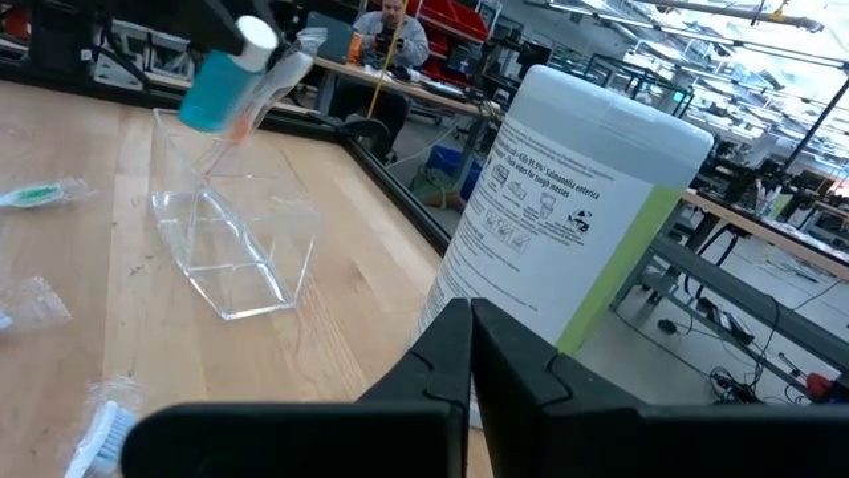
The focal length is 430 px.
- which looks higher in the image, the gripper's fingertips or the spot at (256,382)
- The gripper's fingertips.
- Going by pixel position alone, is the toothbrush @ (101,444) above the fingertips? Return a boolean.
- False.
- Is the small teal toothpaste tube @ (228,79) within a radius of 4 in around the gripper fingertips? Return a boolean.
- False
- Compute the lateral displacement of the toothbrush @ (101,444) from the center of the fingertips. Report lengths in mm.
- Left by 150 mm.
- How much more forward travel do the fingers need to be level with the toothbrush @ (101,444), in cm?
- 4.4 cm.
